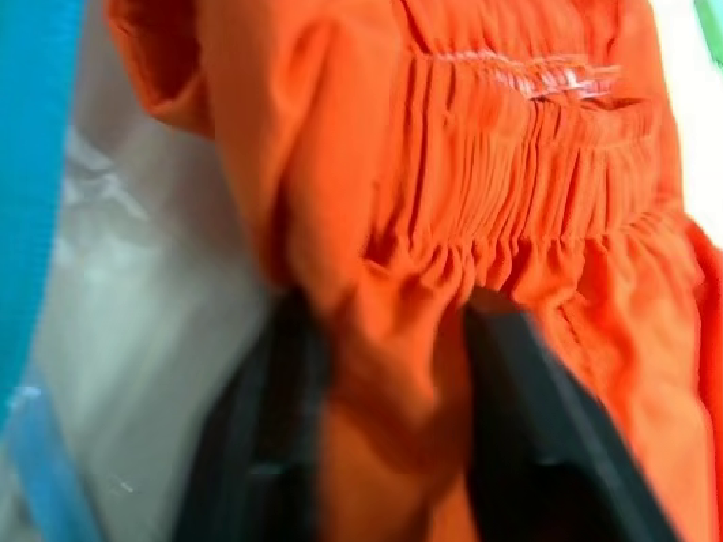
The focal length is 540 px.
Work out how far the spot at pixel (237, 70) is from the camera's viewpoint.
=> 68 millimeters
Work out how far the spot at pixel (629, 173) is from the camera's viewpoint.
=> 133 millimeters
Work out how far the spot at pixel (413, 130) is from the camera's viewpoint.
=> 91 millimeters
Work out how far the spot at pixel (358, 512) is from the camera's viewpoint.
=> 70 millimeters
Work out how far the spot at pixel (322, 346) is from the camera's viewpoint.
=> 74 millimeters
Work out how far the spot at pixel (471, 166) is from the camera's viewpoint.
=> 99 millimeters
